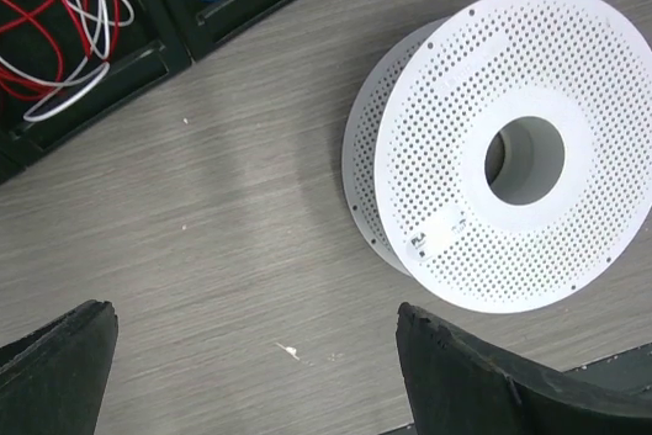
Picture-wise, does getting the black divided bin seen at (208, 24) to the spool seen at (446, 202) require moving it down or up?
down

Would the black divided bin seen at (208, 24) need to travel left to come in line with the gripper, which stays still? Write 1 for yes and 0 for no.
0

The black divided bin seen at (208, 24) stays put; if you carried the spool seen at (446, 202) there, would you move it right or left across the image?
left

